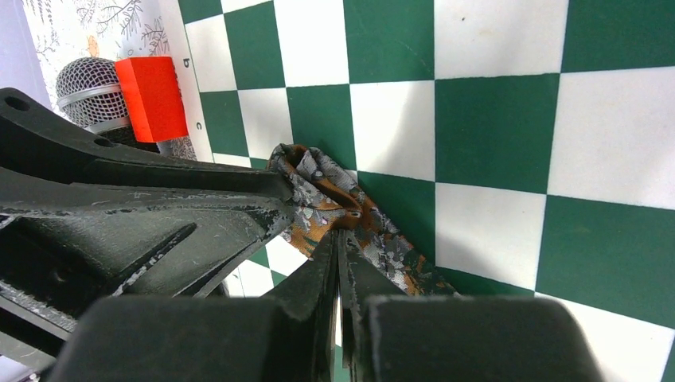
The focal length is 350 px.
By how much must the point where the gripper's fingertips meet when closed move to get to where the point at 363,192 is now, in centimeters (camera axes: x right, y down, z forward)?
(1.1, -1.9, 0.1)

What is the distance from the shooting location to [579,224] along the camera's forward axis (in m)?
0.107

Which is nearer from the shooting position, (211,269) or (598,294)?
(598,294)

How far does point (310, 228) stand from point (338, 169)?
29mm

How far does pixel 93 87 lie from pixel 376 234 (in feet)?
0.640

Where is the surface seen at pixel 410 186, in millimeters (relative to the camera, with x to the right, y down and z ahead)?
(28, -3, 140)

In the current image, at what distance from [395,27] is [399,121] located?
0.033 metres

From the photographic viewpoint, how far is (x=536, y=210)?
0.113 m

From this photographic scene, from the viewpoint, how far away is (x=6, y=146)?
12.7cm

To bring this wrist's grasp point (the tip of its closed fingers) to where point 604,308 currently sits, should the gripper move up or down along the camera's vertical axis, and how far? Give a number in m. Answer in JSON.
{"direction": "down", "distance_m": 0.019}

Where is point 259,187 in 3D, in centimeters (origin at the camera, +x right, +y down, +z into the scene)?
(-3.5, -0.3, 14.7)

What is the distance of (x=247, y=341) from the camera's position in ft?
0.103

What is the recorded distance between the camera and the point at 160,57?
20.8cm

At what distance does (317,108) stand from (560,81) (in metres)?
0.093

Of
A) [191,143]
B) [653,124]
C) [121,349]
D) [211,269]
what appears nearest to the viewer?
[121,349]

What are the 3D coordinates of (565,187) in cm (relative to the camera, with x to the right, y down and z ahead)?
(7.0, -0.2, 10.6)

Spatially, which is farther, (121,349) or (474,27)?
(474,27)

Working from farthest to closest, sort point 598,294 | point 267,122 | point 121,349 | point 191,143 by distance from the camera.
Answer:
point 191,143
point 267,122
point 598,294
point 121,349

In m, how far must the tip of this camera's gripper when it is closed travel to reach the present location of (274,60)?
0.088

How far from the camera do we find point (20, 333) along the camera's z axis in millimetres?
118

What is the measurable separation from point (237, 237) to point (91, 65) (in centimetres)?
17.1

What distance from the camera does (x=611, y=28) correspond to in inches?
3.45

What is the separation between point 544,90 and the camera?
0.101 meters

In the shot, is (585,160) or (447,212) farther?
(447,212)

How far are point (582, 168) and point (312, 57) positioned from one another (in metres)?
0.109

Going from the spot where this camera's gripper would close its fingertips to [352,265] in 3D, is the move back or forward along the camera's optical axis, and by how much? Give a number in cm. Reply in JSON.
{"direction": "back", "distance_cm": 4.8}

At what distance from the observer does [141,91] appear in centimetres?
20.3
